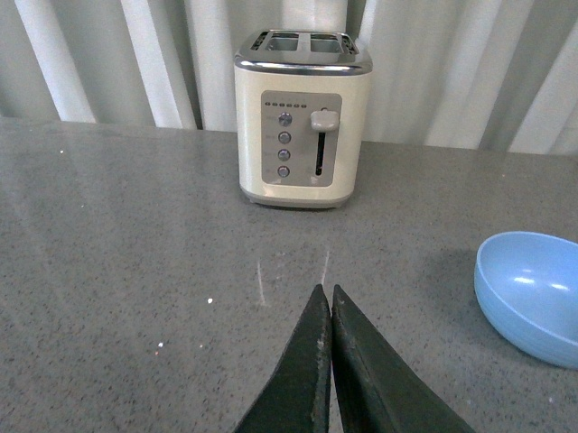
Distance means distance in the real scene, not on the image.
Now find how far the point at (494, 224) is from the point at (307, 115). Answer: Looks like 27.9 cm.
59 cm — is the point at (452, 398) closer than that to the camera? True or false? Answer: true
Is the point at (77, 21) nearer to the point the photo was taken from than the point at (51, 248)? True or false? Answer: false
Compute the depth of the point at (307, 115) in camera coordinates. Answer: It's roughly 37.9 cm from the lens.
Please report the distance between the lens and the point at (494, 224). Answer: Somewhere near 45.5 cm.
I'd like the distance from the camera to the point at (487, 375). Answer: Roughly 27.7 cm from the viewpoint.
